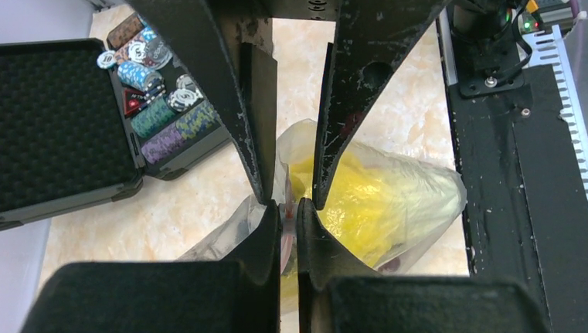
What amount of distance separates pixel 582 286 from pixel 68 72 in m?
0.79

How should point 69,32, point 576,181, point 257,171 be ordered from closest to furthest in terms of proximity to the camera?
point 257,171 < point 576,181 < point 69,32

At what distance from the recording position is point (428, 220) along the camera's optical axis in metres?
0.30

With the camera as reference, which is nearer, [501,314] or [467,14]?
[501,314]

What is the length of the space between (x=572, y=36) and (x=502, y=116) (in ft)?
0.41

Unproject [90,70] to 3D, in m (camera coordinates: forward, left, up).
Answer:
(0.602, 0.373, 0.175)

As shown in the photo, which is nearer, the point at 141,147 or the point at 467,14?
the point at 467,14

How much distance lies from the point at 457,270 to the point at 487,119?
0.18 m

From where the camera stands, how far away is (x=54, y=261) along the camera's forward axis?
599 mm

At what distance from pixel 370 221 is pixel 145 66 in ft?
1.55

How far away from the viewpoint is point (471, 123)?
0.41 m

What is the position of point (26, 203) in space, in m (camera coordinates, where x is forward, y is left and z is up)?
(0.455, 0.370, -0.051)

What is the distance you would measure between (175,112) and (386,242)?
0.38 m

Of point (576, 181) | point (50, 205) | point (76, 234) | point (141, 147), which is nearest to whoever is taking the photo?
point (576, 181)

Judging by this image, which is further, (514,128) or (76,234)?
(76,234)

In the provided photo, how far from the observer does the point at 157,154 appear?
1.631 feet

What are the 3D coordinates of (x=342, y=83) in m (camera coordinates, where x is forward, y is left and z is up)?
(0.087, -0.013, 0.022)

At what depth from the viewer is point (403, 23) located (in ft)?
0.22

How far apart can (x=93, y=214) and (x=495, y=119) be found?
64.8 cm

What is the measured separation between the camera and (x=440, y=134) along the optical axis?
1.376ft

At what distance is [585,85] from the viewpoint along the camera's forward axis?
37.3cm

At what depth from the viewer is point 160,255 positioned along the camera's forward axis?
521mm

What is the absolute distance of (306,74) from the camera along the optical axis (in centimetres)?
51.0
